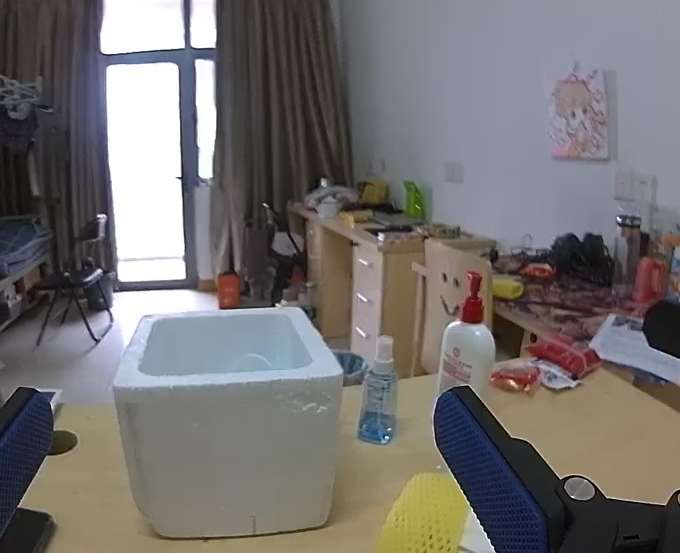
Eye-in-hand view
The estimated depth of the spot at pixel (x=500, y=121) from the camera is 1.81 m.
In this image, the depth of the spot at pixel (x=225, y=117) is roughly 3.36 m.
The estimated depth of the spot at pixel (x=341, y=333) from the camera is 2.77 m.
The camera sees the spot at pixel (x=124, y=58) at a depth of 3.18 m.
